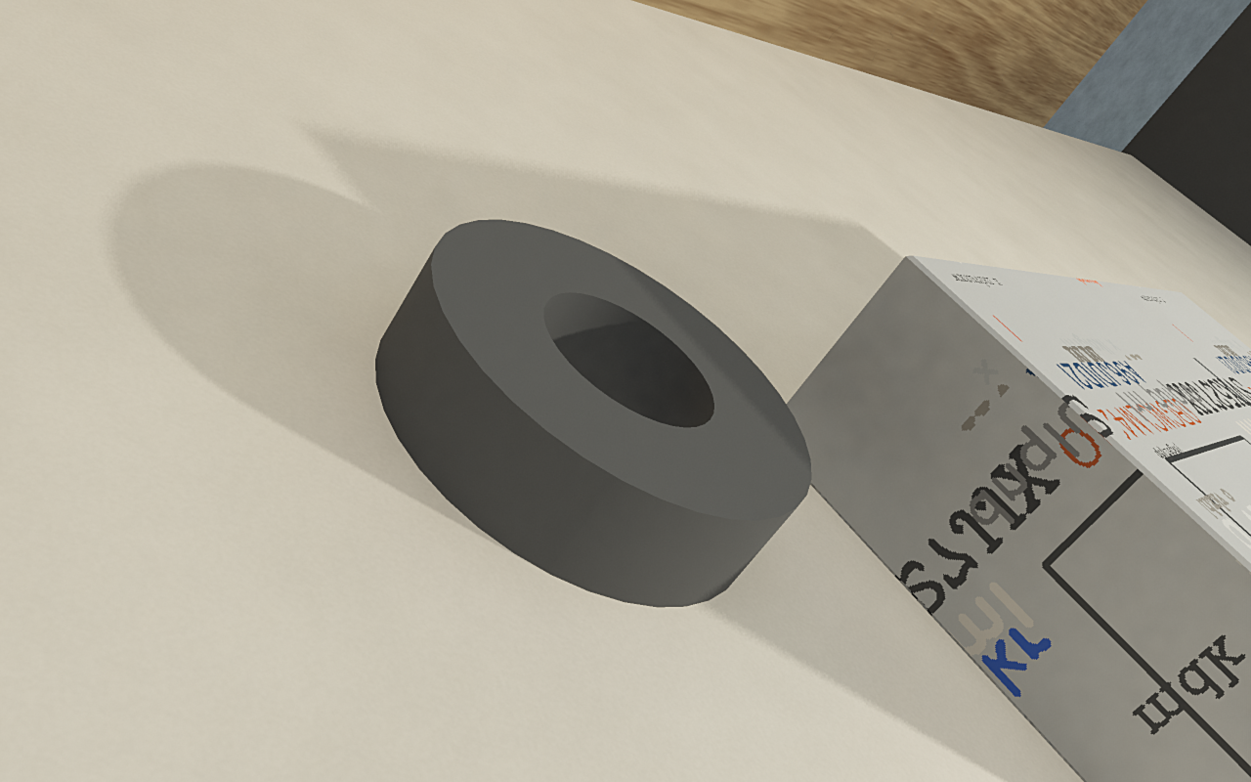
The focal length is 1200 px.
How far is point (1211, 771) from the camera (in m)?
0.194
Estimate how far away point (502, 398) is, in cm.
16.1
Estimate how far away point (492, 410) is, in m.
0.162
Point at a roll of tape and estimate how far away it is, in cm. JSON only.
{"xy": [573, 442], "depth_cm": 16.1}
